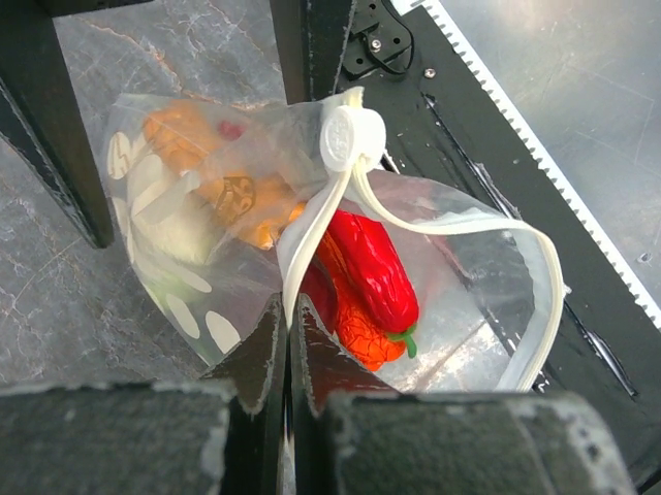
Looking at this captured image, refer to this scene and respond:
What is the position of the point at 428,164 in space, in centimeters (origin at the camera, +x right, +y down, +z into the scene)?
(8.4, -7.3, 39.8)

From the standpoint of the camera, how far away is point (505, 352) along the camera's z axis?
378 mm

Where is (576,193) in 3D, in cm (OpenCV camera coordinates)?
(21.5, -4.8, 40.7)

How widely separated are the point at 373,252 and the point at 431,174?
20.7 cm

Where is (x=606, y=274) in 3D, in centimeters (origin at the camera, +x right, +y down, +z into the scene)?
(23.4, 2.3, 39.6)

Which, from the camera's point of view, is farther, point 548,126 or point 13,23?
point 548,126

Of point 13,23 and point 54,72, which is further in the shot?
point 54,72

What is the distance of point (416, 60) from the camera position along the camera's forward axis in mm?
412

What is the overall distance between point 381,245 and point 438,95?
24.8cm

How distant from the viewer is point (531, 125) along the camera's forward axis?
1.360 ft

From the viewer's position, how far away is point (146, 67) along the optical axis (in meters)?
0.386

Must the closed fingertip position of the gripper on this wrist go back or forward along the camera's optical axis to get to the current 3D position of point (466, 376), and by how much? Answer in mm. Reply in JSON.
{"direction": "forward", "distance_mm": 224}

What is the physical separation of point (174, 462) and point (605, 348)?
0.429m

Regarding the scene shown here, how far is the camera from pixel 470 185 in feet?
1.307

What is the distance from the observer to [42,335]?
0.340 metres

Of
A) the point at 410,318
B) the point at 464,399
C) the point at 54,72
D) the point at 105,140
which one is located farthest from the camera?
the point at 105,140

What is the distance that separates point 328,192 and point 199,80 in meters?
0.330

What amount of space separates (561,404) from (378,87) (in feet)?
1.317

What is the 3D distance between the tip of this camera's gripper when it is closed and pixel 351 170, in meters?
0.057

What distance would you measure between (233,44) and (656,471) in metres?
0.504

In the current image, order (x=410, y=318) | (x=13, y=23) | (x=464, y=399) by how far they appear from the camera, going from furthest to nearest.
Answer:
(x=410, y=318)
(x=13, y=23)
(x=464, y=399)

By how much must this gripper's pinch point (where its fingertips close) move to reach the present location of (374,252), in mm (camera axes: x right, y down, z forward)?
(34, -17, 63)

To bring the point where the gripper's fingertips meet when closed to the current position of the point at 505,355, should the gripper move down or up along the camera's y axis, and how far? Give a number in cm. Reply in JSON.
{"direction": "down", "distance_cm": 7.0}

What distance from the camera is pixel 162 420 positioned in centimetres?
3.2

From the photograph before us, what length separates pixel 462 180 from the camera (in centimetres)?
39.8

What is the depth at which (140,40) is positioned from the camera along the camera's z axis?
1.279 ft

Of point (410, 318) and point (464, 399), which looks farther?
point (410, 318)
